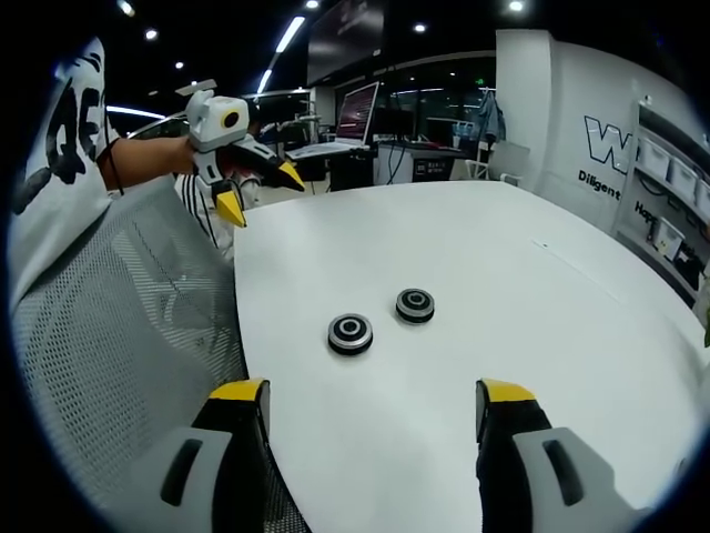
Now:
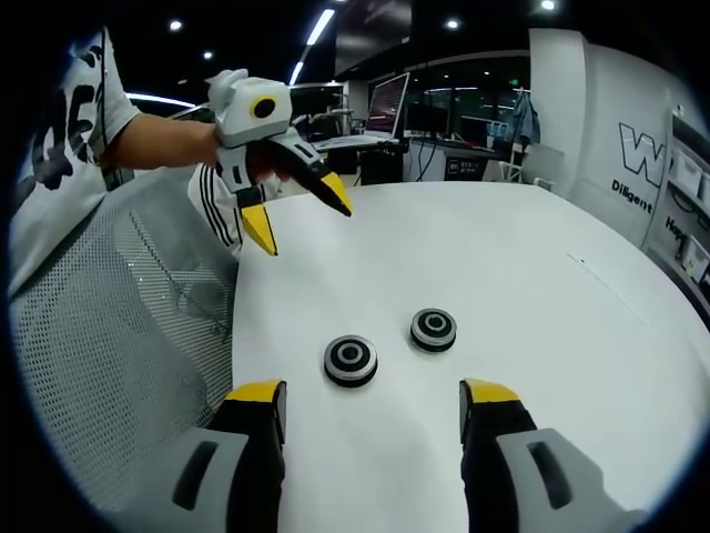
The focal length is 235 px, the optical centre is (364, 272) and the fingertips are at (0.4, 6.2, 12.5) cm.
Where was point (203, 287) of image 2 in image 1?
[205, 292]
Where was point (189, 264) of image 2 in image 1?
[190, 272]
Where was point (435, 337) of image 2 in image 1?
[417, 309]
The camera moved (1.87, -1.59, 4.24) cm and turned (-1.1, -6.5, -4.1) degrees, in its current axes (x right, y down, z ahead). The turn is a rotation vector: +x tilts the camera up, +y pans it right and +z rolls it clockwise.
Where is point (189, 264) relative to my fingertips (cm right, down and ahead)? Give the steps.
Match in image 1: (190, 272)
Lens distortion: too large to triangulate
Depth by eye ≈ 22.8 cm
Right of the camera ≈ -21.4 cm
Down from the camera ≈ -0.9 cm
Offset = (right, down, depth) − fingertips = (-21.4, -0.9, 22.8) − (0.4, 6.2, 12.5) = (-21.8, -7.1, 10.3) cm
Between the fingers? no
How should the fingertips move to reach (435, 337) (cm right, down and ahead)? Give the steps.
Match in image 1: (417, 309)
Lens distortion: too large to triangulate
Depth by eye ≈ 19.1 cm
Right of the camera ≈ 6.1 cm
Down from the camera ≈ 5.6 cm
Offset = (right, down, depth) − fingertips = (6.1, 5.6, 19.1) − (0.4, 6.2, 12.5) = (5.7, -0.6, 6.6) cm
Between the fingers? no
